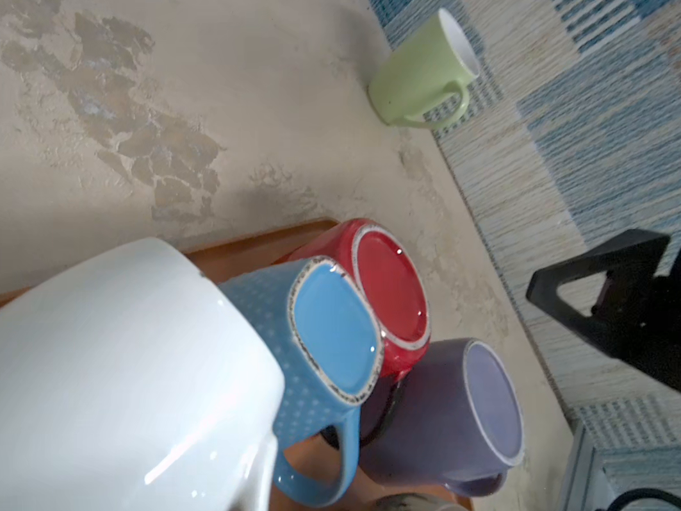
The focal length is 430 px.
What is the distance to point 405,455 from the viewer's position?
278 mm

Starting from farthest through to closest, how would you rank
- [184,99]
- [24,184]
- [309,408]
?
[184,99] > [24,184] > [309,408]

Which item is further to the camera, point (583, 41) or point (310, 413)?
point (583, 41)

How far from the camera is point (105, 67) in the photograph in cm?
26.1

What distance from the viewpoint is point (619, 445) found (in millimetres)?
693

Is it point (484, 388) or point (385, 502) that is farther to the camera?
point (484, 388)

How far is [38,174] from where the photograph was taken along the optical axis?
0.200 meters

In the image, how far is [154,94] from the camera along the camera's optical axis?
0.933 ft

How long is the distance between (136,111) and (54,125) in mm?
59

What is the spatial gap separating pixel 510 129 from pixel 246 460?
69.1cm

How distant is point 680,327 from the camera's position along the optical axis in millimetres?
262

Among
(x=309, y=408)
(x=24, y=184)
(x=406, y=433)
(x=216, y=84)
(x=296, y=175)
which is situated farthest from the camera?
(x=296, y=175)

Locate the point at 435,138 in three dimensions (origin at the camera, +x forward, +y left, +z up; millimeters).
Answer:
(749, -141, 171)

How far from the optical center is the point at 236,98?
355 millimetres

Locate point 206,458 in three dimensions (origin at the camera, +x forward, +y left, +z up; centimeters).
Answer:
(8.0, 2.7, -3.8)

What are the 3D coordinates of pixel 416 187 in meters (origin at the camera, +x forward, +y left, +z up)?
(0.570, -0.086, 0.077)

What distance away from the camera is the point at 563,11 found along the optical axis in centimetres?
65.0

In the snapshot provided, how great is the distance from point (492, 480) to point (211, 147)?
304mm

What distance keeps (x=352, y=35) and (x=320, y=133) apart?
0.234m

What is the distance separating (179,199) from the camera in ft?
0.874

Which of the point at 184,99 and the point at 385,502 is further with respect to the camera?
the point at 184,99

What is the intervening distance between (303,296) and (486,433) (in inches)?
6.50

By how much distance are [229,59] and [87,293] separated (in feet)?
1.093
